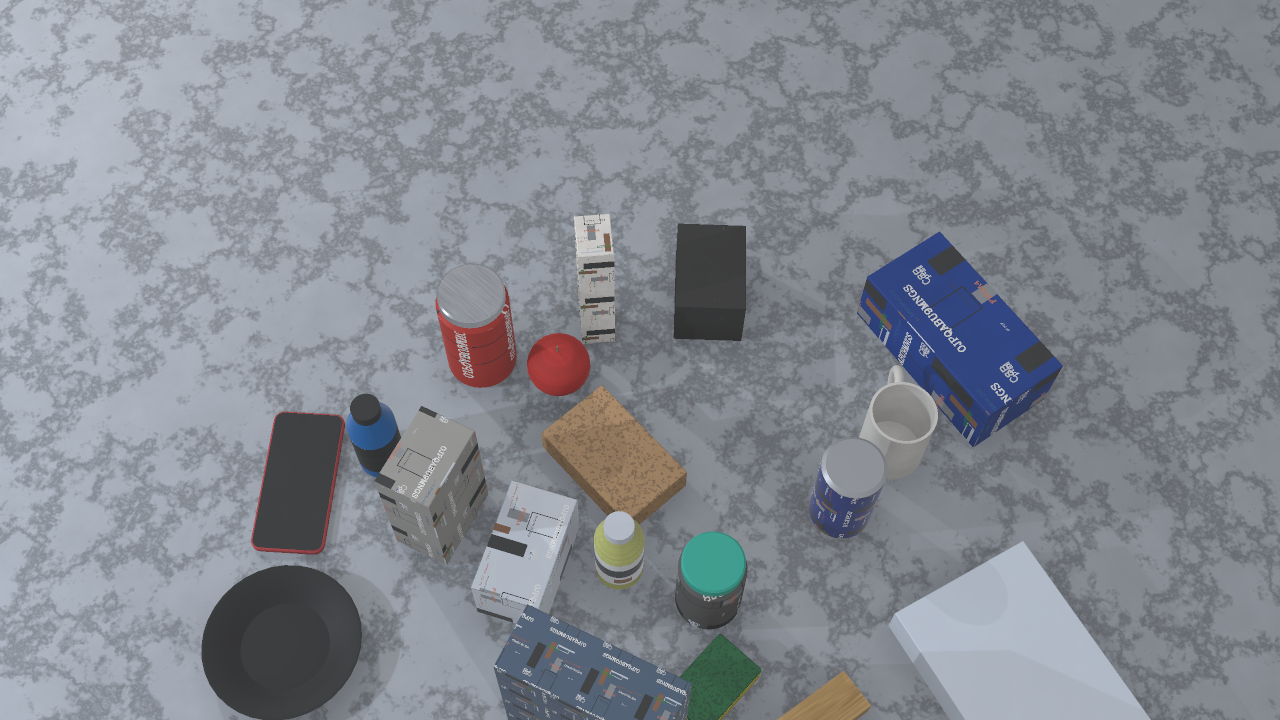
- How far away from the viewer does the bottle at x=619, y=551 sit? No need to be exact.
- I'd estimate 1.5 metres.
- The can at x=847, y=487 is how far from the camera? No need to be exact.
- I'd say 1.5 metres.
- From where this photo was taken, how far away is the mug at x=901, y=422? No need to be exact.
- It's about 1.6 metres away.
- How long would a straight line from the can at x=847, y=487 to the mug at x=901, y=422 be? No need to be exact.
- They're about 0.2 metres apart.
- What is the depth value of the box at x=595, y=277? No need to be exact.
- Somewhere near 1.6 metres.
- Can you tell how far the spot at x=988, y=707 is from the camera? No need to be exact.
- Its depth is about 1.5 metres.
